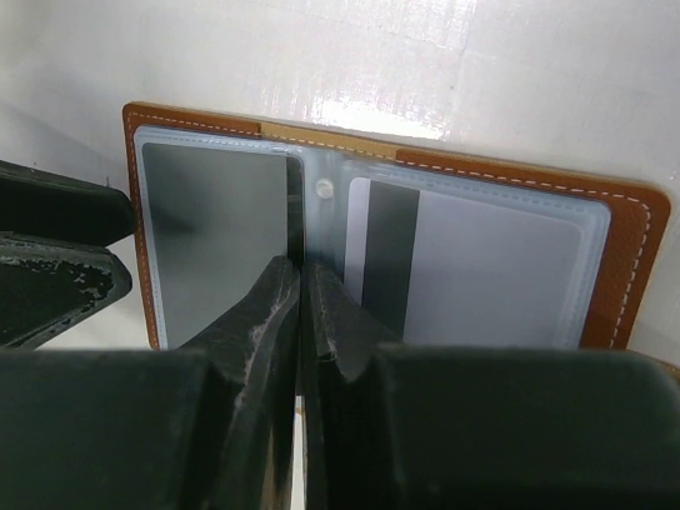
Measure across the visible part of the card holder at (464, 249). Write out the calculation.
Actual size: about 14.7 cm
Edges: (138, 223), (641, 297)
Size in the image = sqrt((641 - 138)^2 + (297 - 223)^2) = 508 px
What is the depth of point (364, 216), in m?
0.13
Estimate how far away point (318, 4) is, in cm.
12.1
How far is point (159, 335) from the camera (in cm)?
18.3
